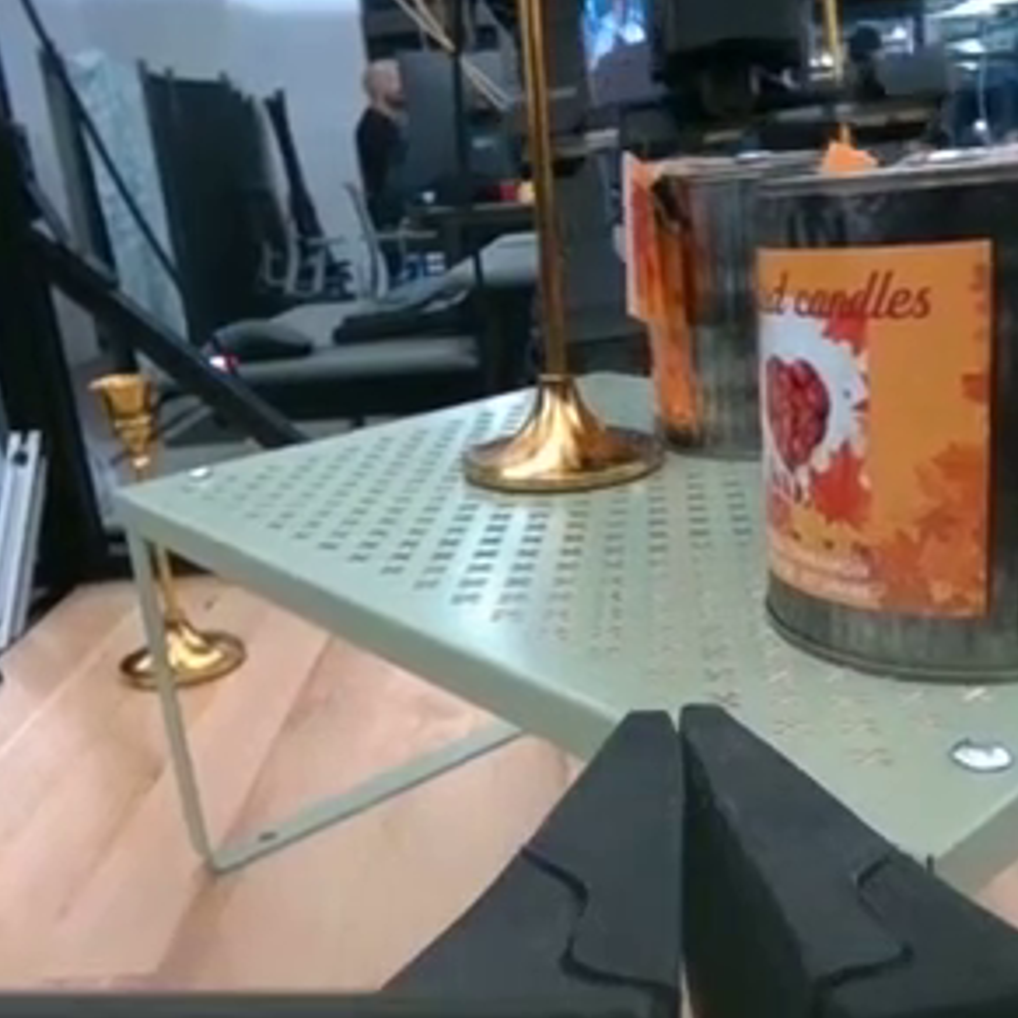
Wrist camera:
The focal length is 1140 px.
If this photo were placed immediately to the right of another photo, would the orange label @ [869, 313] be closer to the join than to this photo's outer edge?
no
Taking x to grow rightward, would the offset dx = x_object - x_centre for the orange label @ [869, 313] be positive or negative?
positive
